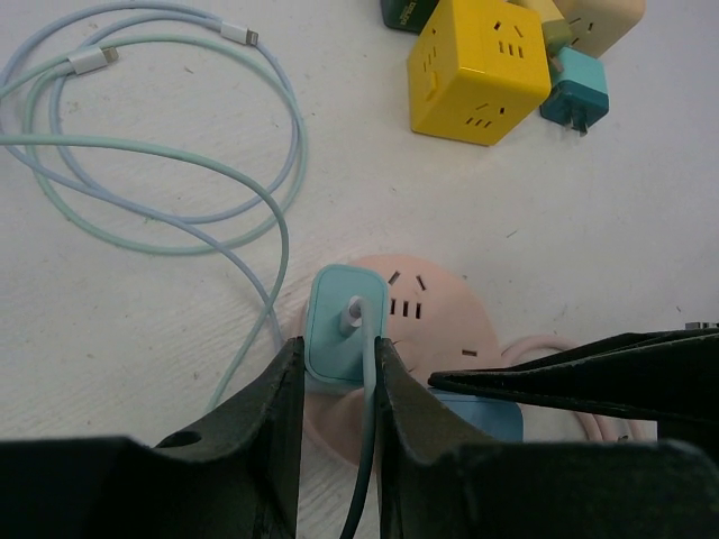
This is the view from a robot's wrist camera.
Would a block dropped immediately to the image-left of the small teal plug at (x=573, y=96) crowd the space between the small teal plug at (x=573, y=96) and the pink socket?
yes

If a pointer moved straight across the picture from left to right, would it pass the pink socket before the small teal plug at (x=573, y=96)?
yes

Does a band rising from the image's bottom edge touch the small teal plug at (x=573, y=96) before it touches the mint plug at (x=343, y=332)?
no

